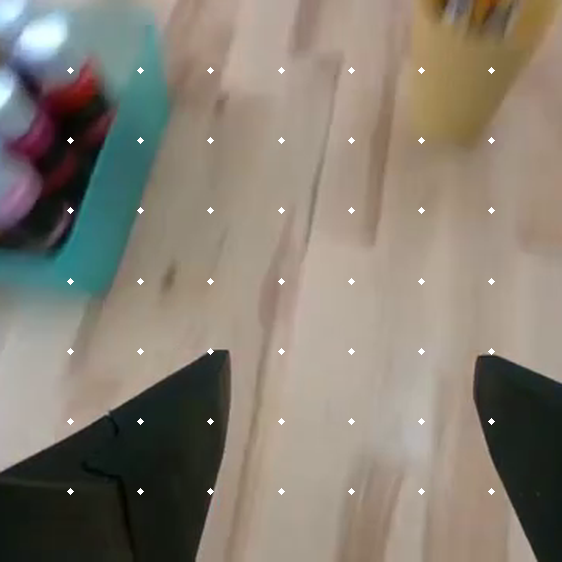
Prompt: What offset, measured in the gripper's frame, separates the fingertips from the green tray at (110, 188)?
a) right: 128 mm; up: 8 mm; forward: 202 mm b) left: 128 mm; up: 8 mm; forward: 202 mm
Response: b)

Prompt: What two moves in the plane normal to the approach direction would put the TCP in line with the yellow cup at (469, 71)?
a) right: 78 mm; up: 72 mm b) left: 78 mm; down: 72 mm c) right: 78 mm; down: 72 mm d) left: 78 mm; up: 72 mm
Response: a)

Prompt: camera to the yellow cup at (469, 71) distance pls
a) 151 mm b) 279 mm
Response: b)

